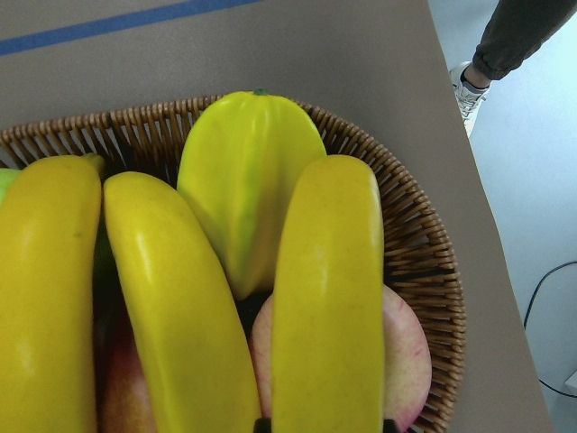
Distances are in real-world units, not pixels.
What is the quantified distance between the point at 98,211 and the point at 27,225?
27 mm

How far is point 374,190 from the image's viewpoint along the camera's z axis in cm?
15.4

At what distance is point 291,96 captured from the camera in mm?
267

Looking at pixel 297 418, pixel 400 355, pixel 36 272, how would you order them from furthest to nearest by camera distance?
pixel 400 355, pixel 36 272, pixel 297 418

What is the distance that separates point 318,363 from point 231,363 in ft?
0.156

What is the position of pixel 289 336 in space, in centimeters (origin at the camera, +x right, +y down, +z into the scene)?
(0.0, 3.9, 13.2)

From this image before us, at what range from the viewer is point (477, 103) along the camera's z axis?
3.628 ft

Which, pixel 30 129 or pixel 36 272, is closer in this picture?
pixel 36 272

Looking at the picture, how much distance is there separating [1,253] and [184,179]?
75 millimetres

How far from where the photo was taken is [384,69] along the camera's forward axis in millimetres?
271

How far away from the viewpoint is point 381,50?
0.892ft

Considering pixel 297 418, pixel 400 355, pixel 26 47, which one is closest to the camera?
pixel 297 418

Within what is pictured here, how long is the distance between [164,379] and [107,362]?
4.6cm

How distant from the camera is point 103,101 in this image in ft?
0.864

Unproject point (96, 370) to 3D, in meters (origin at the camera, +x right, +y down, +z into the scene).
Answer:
(-0.083, 0.067, 0.180)

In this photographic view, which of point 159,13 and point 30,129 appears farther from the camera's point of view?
point 159,13

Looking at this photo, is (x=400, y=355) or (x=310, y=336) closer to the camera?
(x=310, y=336)

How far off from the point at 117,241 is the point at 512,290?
22.8 cm

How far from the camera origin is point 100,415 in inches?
7.01

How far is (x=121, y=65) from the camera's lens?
26.6 centimetres

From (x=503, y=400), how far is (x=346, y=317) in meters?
0.182

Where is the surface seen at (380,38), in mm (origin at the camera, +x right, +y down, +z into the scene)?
(60, -116, 273)

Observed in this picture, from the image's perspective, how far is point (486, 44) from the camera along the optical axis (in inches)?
37.61
